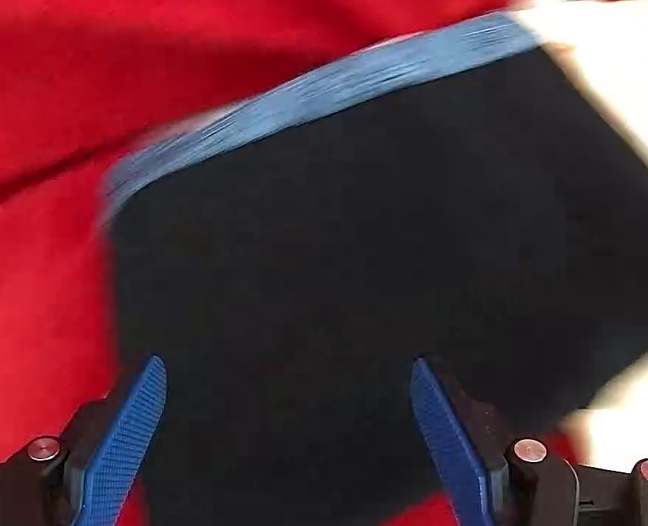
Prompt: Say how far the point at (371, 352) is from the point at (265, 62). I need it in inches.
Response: 7.9

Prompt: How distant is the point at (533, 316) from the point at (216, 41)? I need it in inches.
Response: 9.2

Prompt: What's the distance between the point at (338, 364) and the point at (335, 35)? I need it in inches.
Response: 8.5

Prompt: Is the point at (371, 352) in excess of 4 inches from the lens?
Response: yes

